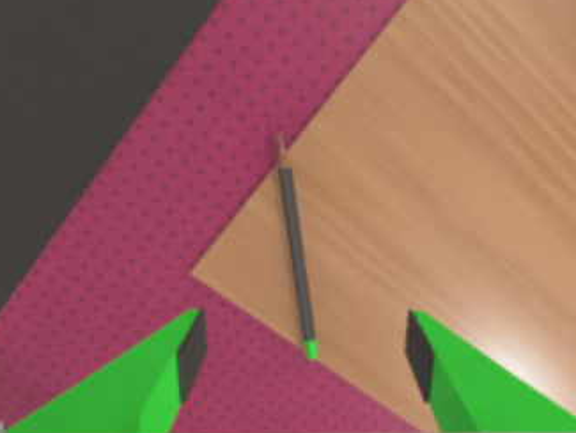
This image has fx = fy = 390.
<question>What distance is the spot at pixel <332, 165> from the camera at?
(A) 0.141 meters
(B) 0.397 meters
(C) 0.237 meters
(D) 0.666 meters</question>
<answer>(C)</answer>
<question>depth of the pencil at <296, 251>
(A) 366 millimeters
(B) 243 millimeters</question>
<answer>(B)</answer>
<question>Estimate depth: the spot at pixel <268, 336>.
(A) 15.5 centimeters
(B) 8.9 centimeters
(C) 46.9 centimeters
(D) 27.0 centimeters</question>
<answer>(D)</answer>
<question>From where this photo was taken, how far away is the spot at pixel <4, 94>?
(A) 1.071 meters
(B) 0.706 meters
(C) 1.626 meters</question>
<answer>(A)</answer>
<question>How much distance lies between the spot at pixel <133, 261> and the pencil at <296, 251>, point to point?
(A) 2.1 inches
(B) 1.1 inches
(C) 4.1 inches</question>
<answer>(C)</answer>
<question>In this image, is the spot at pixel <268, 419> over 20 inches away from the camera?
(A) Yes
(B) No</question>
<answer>(B)</answer>
